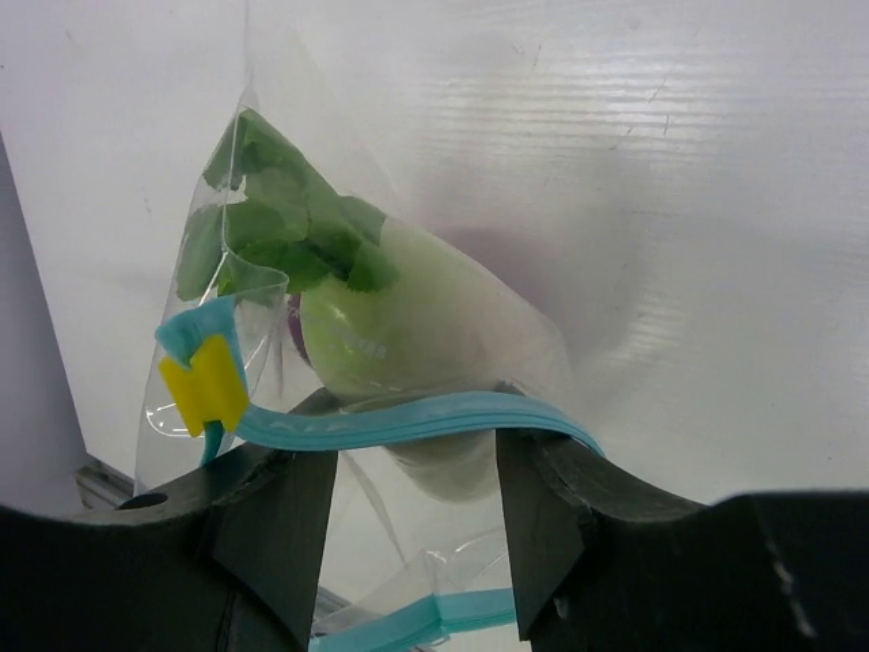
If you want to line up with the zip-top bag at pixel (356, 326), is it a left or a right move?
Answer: Left
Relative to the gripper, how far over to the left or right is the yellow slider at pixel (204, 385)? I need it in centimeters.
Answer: Left 3.3 centimeters
